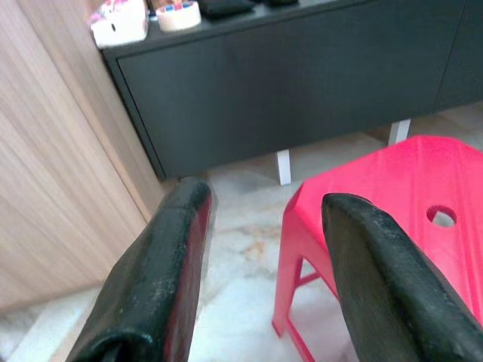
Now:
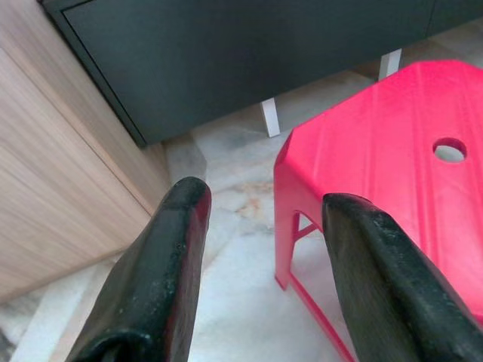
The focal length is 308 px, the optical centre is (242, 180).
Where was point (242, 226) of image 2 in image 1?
[245, 268]
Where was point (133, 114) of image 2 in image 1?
[159, 149]
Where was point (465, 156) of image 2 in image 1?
[455, 224]
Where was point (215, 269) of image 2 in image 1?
[213, 307]
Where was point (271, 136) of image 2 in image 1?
[282, 185]
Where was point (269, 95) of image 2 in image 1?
[285, 145]
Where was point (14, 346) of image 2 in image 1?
[3, 361]
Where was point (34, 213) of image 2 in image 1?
[55, 228]
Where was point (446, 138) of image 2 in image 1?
[439, 205]
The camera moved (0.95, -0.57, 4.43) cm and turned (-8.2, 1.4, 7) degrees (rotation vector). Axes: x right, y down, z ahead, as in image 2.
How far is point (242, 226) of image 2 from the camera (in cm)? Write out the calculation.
Same point in image 1: (245, 268)
Lens distortion: small
With the camera's turn undone = (245, 268) rotated by (8.2, -1.4, -7) degrees = (245, 221)
Disparity in y = 221 - 226 = -5 px, too small to triangulate
Depth ≈ 82.4 cm
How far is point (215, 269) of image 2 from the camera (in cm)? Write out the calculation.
Same point in image 1: (213, 307)
Lens distortion: small
With the camera's turn undone = (213, 307) rotated by (8.2, -1.4, -7) degrees = (219, 261)
Disparity in y = 261 - 269 = -8 px, too small to triangulate
Depth ≈ 76.4 cm
